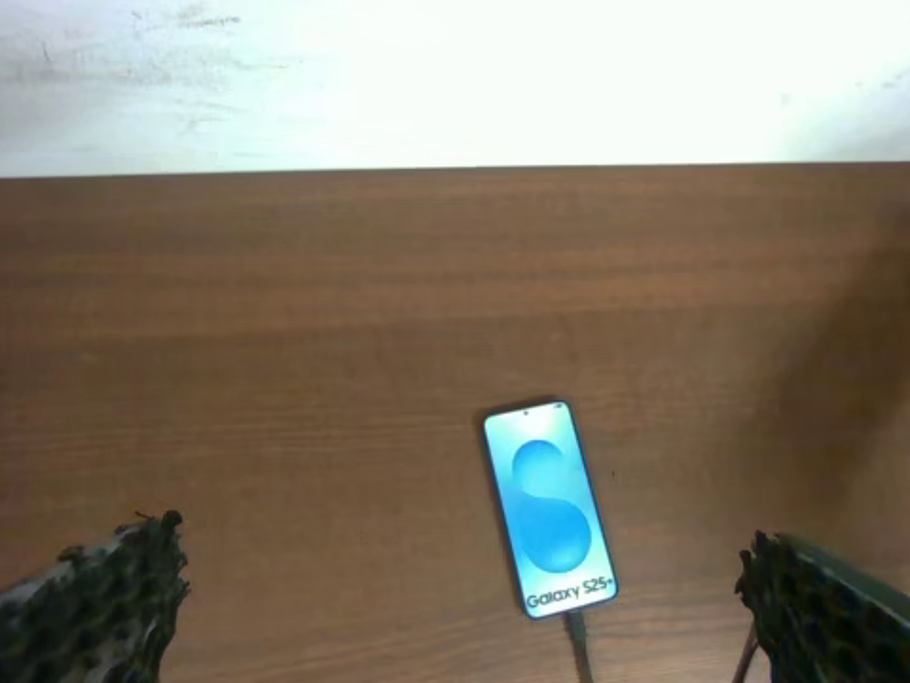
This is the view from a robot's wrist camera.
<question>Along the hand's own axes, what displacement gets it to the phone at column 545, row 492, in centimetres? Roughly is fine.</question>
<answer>5 right / 25 down / 32 forward</answer>
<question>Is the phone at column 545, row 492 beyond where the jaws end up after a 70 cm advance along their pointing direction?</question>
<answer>No</answer>
